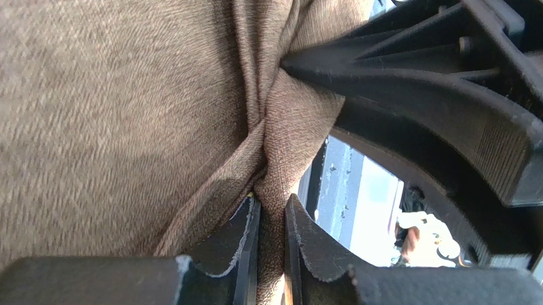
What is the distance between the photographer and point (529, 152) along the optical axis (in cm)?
7.2

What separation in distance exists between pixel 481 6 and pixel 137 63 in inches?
4.69

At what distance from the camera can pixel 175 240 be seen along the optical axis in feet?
0.362

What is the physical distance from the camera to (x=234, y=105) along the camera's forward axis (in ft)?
0.458

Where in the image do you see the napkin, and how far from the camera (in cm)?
(102, 92), 8.8 cm

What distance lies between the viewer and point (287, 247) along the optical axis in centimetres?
8.4

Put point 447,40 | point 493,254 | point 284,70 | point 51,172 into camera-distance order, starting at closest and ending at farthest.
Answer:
point 51,172 → point 493,254 → point 447,40 → point 284,70

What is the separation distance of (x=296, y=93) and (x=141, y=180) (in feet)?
0.247

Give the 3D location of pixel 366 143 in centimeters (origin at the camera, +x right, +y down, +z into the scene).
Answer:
(4.4, -0.4, 14.6)

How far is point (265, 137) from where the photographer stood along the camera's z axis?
135 millimetres

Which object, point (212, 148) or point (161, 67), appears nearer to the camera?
point (161, 67)

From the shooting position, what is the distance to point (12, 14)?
0.225 ft

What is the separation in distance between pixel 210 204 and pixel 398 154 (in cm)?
8.1

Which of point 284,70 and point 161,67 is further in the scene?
point 284,70

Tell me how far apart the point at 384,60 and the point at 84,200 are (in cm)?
11.6

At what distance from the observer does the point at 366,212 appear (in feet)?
1.311

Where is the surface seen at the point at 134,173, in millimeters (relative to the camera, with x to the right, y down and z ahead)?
(-43, 7, 100)

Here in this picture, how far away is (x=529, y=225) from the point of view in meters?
0.098
